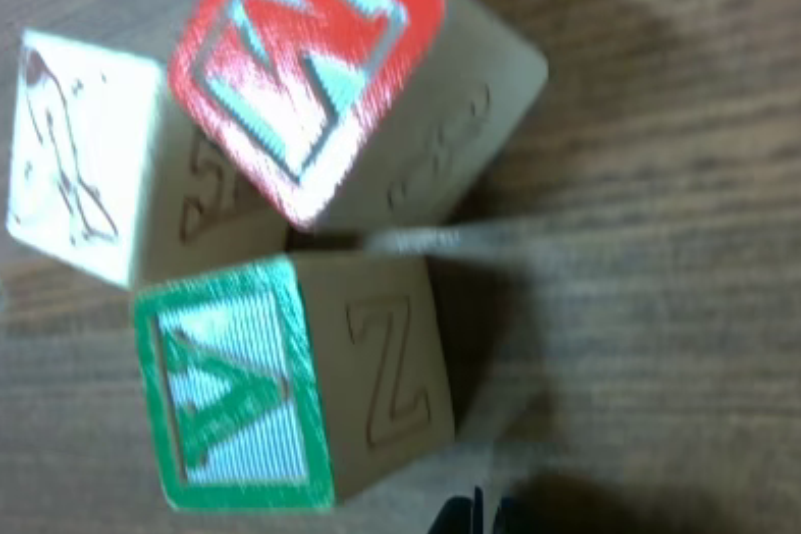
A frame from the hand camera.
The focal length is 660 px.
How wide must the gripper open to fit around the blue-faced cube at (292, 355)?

3.9 cm

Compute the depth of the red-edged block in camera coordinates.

7.0 cm

